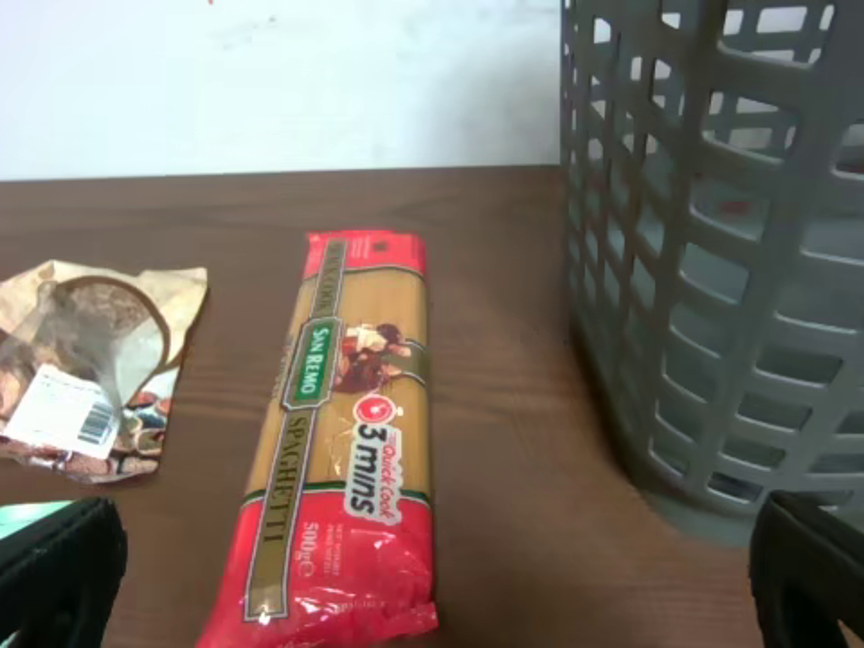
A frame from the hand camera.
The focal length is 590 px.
Operator: What gripper opening do I need for the white label at [65, 420] (inches)?
Robot: roughly 2.0 in
Operator: Camera distance of the spaghetti packet at [326, 585] (inches)?
Robot: Roughly 8.7 in from the viewpoint.
Operator: How far off is the white label at [65, 420] from whoever took this picture (inches)?
Robot: The camera is 12.0 in from the white label at [65, 420].
